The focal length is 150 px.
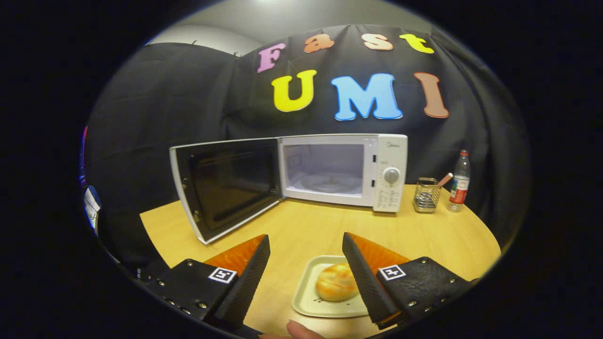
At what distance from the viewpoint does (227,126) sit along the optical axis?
3.429ft

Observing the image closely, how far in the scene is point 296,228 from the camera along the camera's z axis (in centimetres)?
36.3

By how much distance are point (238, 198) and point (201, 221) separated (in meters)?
0.117

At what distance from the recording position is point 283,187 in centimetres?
51.4

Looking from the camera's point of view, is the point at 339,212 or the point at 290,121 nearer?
the point at 339,212

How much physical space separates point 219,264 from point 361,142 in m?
0.391

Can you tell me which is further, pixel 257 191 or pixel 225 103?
pixel 225 103

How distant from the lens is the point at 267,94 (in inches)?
34.06

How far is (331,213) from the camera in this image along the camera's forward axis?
0.424m

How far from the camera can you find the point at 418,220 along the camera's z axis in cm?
31.5

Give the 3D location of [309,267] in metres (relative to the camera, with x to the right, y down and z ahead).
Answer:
(0.007, 0.169, 0.207)

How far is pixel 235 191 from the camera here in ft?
1.122

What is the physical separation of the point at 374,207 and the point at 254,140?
0.379 meters

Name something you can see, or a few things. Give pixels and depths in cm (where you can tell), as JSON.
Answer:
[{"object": "wire holder", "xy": [426, 194]}, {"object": "wooden table", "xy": [424, 236], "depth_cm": 24.7}, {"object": "white microwave", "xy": [348, 169]}, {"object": "small cream square plate", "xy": [311, 301]}, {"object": "bread roll", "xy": [335, 281], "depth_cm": 13.9}, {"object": "water bottle", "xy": [459, 181]}]

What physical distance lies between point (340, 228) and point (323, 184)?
7.86 inches

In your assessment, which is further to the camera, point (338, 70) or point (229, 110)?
point (229, 110)

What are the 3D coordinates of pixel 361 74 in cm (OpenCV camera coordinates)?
(28.8, -59.6, 58.9)

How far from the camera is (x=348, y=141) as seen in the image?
0.381 metres
